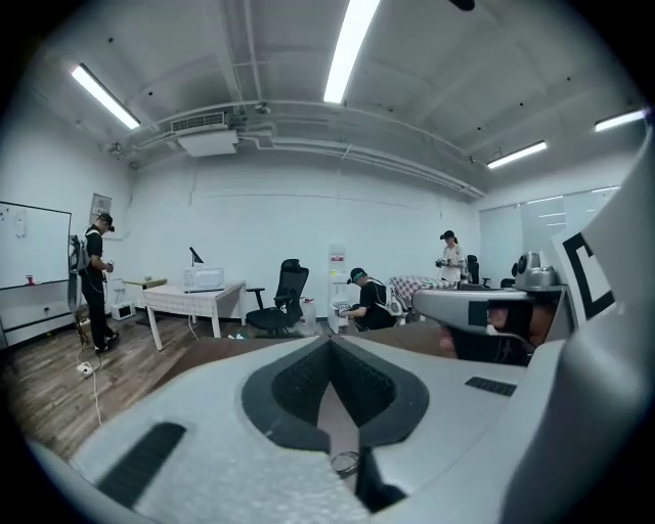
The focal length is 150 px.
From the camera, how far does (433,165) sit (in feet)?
8.653

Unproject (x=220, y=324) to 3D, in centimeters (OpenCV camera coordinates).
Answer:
(-167.4, 104.0, 205.4)

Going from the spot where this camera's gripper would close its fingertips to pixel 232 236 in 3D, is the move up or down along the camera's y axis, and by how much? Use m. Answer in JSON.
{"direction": "up", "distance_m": 0.400}

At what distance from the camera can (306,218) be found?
2.425 meters

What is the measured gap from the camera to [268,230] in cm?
230.7

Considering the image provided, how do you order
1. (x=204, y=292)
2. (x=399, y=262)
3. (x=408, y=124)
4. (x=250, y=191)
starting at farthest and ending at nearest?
(x=399, y=262) → (x=250, y=191) → (x=408, y=124) → (x=204, y=292)

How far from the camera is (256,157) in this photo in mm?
2266

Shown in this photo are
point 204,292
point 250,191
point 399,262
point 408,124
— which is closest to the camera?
point 204,292

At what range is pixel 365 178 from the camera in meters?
2.656

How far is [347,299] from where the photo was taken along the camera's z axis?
2.311 meters

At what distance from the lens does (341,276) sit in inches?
90.84

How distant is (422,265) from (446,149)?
253.0cm

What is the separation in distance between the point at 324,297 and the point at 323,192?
5.683 ft

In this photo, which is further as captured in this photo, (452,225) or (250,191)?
(452,225)

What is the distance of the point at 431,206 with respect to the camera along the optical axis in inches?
116.81

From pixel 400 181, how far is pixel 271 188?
8.211 ft

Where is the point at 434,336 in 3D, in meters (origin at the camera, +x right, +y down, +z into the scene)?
(0.530, 0.381, 0.628)

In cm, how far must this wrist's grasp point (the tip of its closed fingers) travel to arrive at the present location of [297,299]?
176.5

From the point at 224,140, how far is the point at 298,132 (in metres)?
1.159

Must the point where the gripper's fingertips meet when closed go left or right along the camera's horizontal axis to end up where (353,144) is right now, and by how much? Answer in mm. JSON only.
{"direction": "right", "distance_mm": 380}

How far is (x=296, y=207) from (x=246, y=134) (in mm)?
1338

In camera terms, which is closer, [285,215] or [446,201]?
[285,215]

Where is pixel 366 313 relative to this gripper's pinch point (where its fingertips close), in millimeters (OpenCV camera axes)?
(450, 575, 1583)

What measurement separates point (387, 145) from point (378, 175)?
0.597m

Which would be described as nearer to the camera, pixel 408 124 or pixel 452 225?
pixel 408 124

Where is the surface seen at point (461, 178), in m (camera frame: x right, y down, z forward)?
(3.290, -1.980, 2.838)

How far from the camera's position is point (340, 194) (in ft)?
8.356
